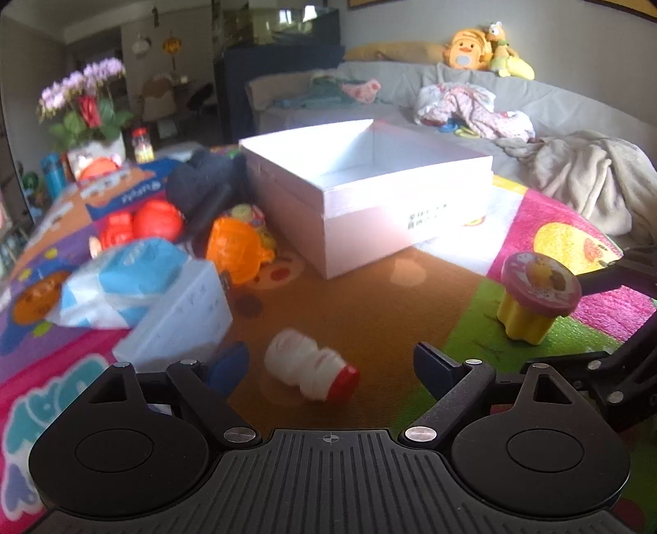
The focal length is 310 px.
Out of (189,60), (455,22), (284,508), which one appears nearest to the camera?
(284,508)

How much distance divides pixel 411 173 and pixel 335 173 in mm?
191

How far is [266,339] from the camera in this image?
0.583 feet

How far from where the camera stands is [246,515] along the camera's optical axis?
0.122ft

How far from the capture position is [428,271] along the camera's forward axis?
0.225 metres

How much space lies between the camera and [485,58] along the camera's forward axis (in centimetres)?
104.9

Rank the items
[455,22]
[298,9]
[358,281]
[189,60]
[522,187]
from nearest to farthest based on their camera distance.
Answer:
[358,281]
[522,187]
[455,22]
[298,9]
[189,60]

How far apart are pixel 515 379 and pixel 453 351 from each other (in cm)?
8.5

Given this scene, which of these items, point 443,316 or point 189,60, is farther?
point 189,60

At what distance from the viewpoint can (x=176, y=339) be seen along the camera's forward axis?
13.4 centimetres

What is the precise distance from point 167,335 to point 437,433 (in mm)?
121

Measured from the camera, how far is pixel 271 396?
0.481 ft

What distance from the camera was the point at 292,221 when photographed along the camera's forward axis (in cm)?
23.3

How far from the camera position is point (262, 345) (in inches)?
6.85

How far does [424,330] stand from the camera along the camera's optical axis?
7.05 inches

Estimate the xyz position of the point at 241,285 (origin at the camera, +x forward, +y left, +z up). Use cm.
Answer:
(21.9, 6.4, -1.0)

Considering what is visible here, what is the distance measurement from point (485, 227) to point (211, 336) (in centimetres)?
26.1

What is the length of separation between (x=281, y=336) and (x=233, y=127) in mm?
2170

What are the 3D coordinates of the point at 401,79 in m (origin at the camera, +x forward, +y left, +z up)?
(1.433, -0.403, 1.066)

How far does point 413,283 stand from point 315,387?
11.4 centimetres

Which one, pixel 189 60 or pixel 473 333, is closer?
pixel 473 333

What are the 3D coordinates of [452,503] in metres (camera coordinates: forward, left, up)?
(0.039, -0.021, -0.040)

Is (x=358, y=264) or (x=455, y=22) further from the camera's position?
(x=455, y=22)
